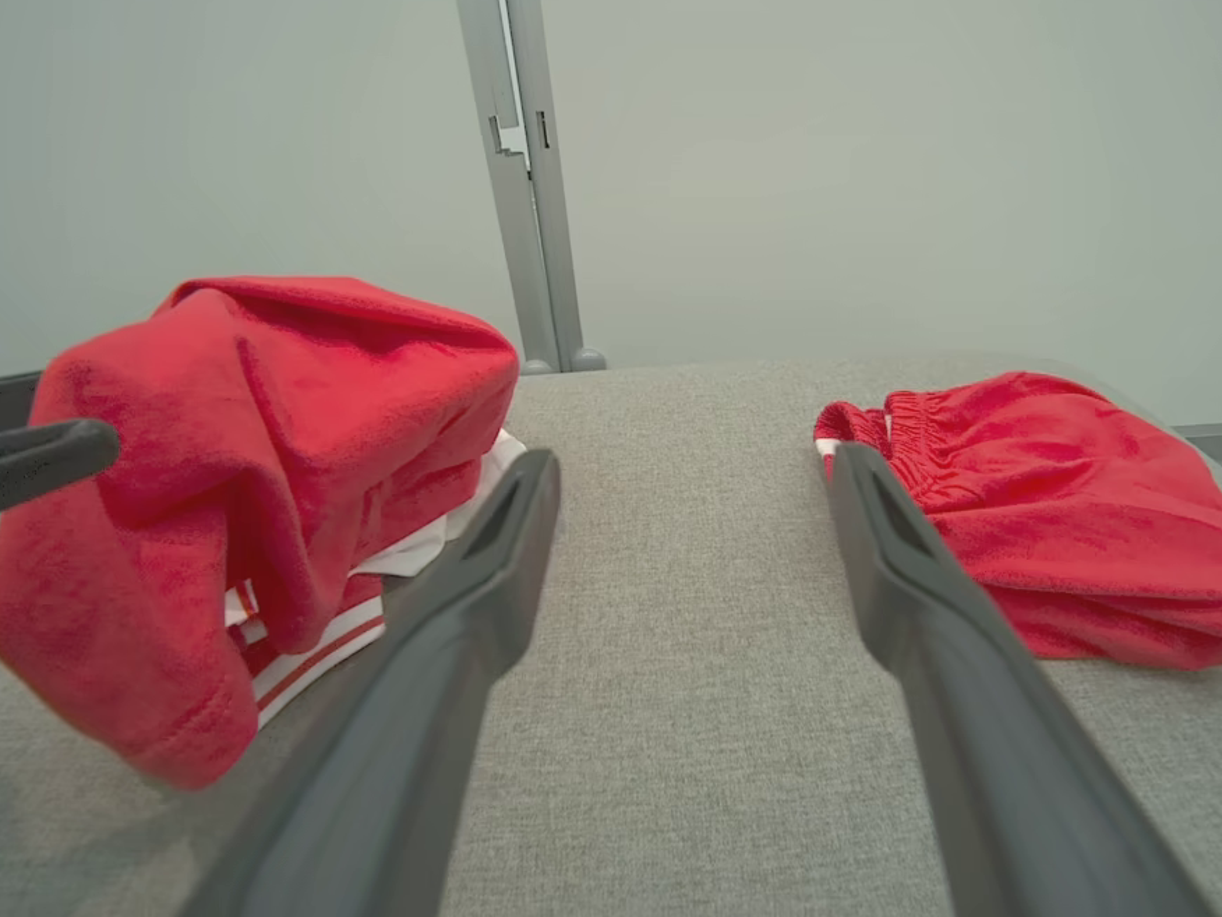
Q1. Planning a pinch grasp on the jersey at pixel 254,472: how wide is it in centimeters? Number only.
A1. 15.3

